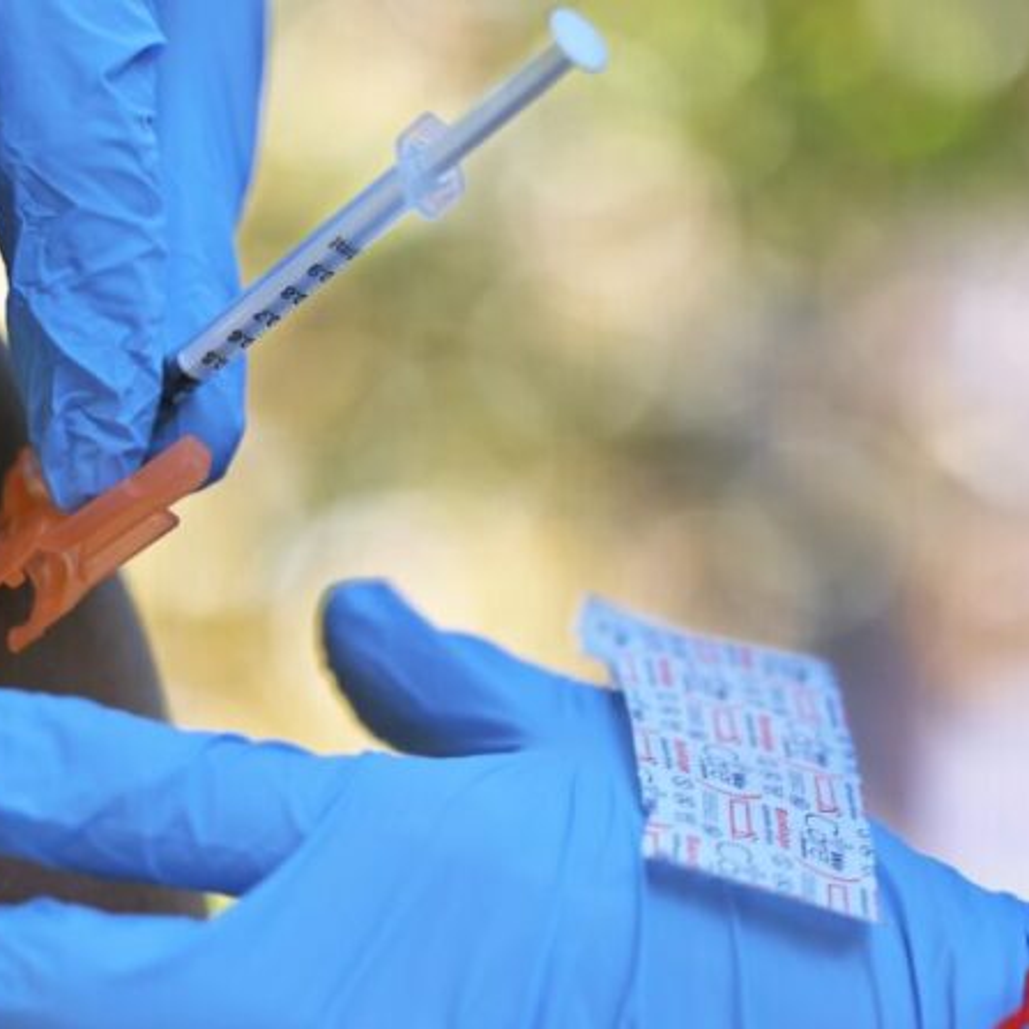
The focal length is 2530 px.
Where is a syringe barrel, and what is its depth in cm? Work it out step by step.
Pixel: (293, 279)
Edges: (171, 385), (399, 187)
Span in the image = √((399 − 171)² + (385 − 187)²) = 302 px
Actual span ≈ 4.6 cm
Distance = focal length × actual span ÷ span in the image = 2530 × 4.6 ÷ 302 = 38.5 cm
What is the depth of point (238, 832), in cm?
35.7
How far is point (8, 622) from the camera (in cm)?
40.9
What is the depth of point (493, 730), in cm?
40.8
